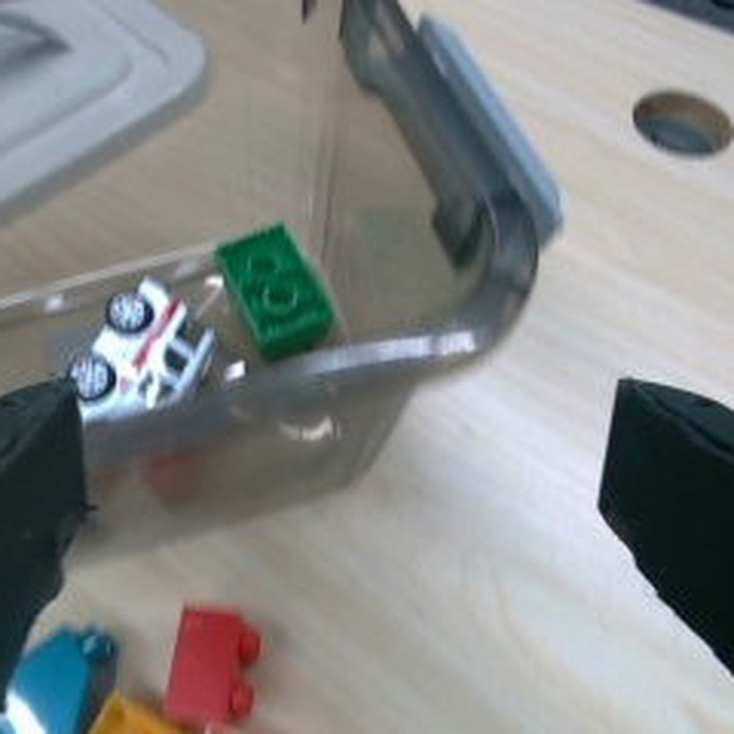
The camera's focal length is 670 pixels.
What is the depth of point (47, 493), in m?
0.082
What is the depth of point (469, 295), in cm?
14.0
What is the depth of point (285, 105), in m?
0.355
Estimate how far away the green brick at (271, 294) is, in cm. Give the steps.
Real size: about 3.4 cm
Endpoints: (238, 310), (313, 275)
Size in pixels = sqrt((313 - 238)^2 + (310 - 275)^2) = 83 px
Distance from the camera = focal length * real size / size in pixels = 670 * 3.4 / 83 = 27.4 cm
